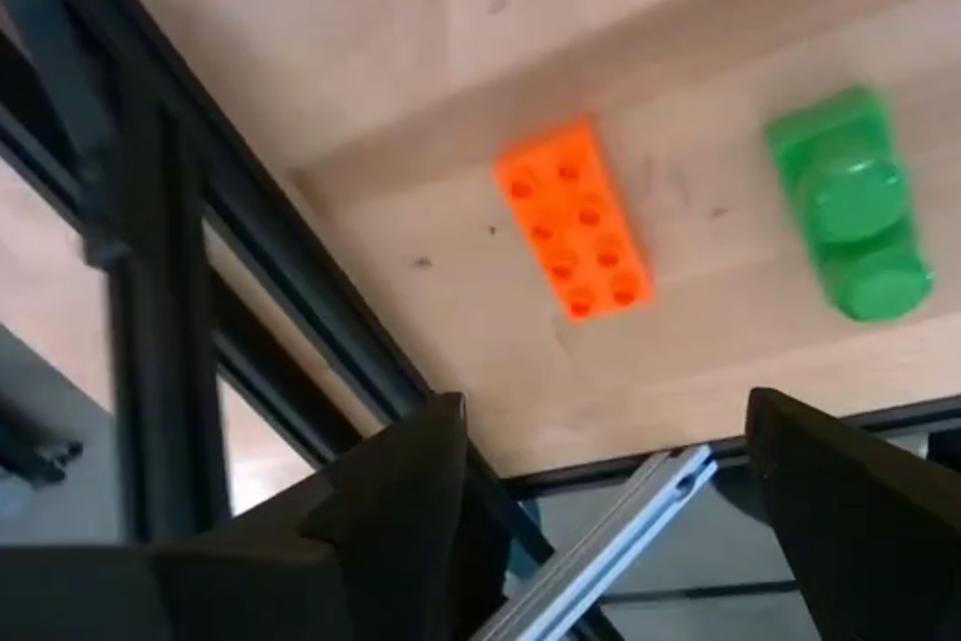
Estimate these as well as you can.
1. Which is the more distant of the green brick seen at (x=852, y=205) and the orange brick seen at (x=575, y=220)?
orange brick
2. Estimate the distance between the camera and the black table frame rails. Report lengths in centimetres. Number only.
17.6
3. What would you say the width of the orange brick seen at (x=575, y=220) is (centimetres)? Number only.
3.5
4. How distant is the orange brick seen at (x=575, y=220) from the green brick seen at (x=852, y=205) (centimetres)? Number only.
8.2
